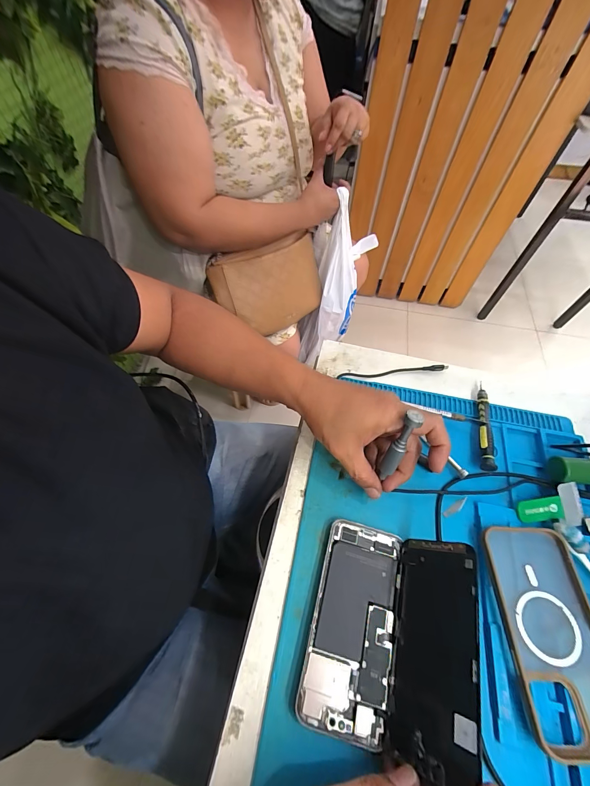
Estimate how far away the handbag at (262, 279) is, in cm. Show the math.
Edge pixels: (209, 296), (317, 267)
Real size across the view ≈ 25.8 cm
Size in pixels = √((317 - 209)² + (296 - 267)²) = 112 px
Focal length ≈ 320 px
Depth = focal length × real size / size in pixels = 320 × 25.8 / 112 = 73.7 cm
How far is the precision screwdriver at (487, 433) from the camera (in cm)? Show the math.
Edge pixels: (480, 384), (489, 472)
Real size across the view ≈ 11.0 cm
Size in pixels = √((489 - 480)² + (472 - 384)²) = 88 px
Depth = focal length × real size / size in pixels = 320 × 11.0 / 88 = 40.0 cm
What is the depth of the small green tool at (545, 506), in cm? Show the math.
Edge pixels: (516, 507), (582, 507)
Real size across the view ≈ 7.1 cm
Size in pixels = 582 - 516 = 66 px
Depth = focal length × real size / size in pixels = 320 × 7.1 / 66 = 34.4 cm
